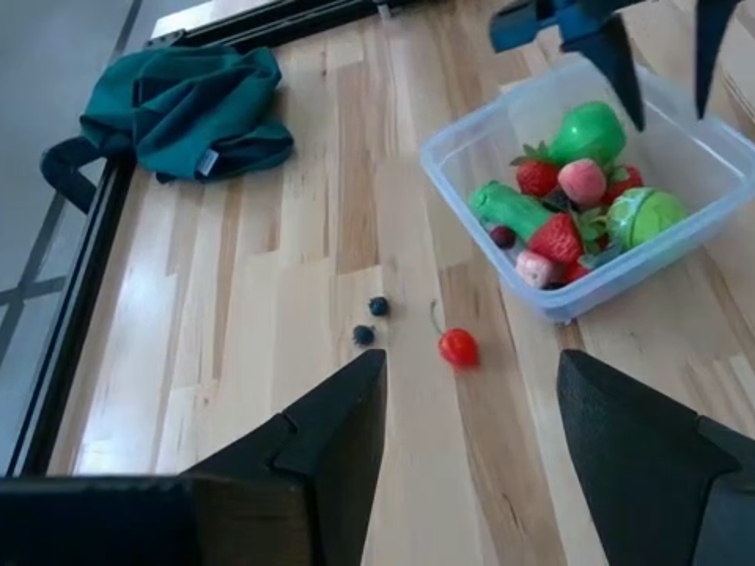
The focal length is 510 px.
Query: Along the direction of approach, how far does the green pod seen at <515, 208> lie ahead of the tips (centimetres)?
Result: Something like 25.2 cm.
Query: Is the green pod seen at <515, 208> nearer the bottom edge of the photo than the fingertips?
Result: No.
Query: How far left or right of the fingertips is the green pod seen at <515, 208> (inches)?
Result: Approximately 1.7 in to the right.
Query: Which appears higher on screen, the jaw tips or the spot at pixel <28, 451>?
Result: In the picture, the jaw tips appear higher than the spot at pixel <28, 451>.
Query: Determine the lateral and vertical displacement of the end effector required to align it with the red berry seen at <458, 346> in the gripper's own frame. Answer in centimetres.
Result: Move 0.3 cm to the right and 9.4 cm down.
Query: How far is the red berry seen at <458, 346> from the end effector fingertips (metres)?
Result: Something like 0.223 m.
